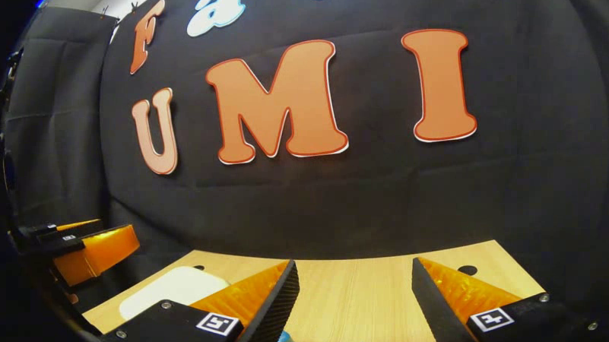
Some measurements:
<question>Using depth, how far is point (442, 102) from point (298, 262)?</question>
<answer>Somewhere around 66.4 centimeters.</answer>
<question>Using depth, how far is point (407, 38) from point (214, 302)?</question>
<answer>Somewhere around 60.2 centimeters.</answer>
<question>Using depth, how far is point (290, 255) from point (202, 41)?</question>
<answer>Somewhere around 79.5 centimeters.</answer>
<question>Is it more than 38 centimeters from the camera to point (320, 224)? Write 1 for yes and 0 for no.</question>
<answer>1</answer>
